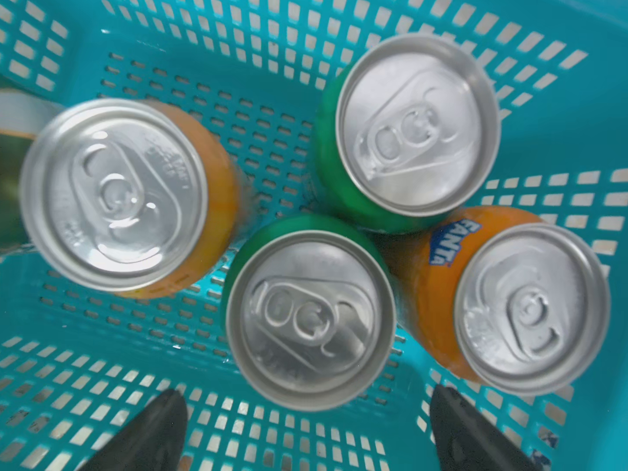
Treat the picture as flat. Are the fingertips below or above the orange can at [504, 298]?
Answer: In the picture, the fingertips are below the orange can at [504, 298].
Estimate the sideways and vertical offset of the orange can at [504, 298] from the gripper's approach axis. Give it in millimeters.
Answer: You'd move 64 millimeters right and 25 millimeters up.
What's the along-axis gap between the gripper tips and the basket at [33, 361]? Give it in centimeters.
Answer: Approx. 6 centimeters.
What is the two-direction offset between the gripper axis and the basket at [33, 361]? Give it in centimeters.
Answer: It's 17 centimeters left and 6 centimeters down in the gripper's frame.
